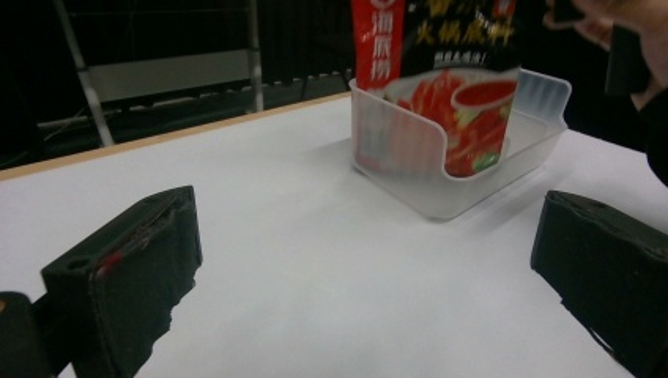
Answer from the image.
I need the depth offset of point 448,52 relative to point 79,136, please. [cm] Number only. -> -141.7
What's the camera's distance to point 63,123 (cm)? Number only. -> 174.7
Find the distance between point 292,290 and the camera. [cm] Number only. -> 23.5
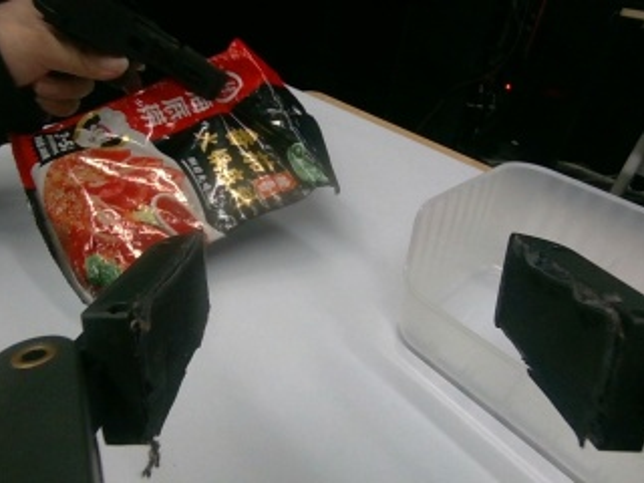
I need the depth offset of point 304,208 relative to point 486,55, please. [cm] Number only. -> -142.0
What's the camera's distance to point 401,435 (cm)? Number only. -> 23.8
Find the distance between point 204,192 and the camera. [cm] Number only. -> 31.5
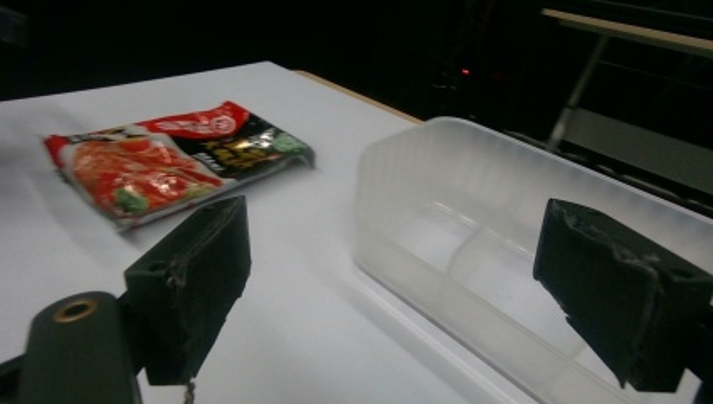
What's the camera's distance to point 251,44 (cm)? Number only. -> 132.1
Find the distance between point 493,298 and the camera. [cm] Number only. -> 28.2
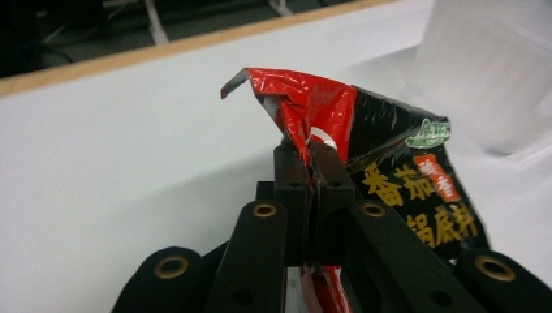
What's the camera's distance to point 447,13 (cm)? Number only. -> 23.5
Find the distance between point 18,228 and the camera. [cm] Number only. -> 19.8
